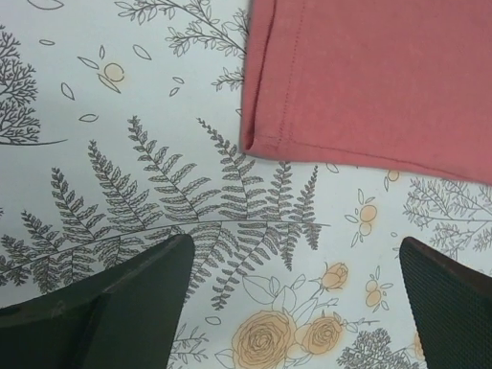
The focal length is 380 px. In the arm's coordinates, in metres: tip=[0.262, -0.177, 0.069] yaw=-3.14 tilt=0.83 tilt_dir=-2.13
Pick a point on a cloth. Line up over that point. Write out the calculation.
Cloth: pixel (467, 74)
Spot straight below the gripper: (243, 216)
Gap right in the picture ≈ 0.157 m
Gap up in the picture ≈ 0.080 m
Picture right, in the arm's axes = (cos(yaw), sin(yaw)) = (cos(-3.14), sin(-3.14)) = (-1.000, -0.002)
Picture up, in the arm's axes = (-sin(yaw), cos(yaw)) = (0.002, -1.000)
Move = gap right * picture right + gap up * picture up = 0.157 * (-1.000, -0.002) + 0.080 * (0.002, -1.000) = (-0.157, -0.080) m
Goal = tip + move = (0.262, -0.177) + (-0.157, -0.080) = (0.105, -0.257) m
Distance to move = sqrt((-0.157)^2 + (-0.080)^2) = 0.176 m
Lined up before moving (within 0.02 m)? 0.176 >= 0.02, so no
